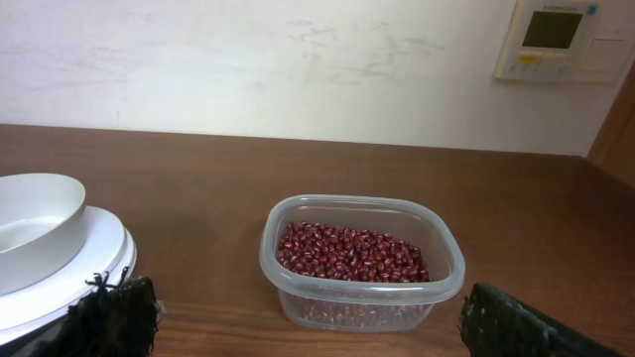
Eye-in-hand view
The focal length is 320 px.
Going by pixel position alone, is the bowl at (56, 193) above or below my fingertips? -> The bowl at (56, 193) appears above the fingertips in the image.
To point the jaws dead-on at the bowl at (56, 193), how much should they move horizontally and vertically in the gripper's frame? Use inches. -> Shift 9.6 in to the left and 2.6 in down.
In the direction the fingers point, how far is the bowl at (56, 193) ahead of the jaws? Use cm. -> Roughly 19.2 cm.
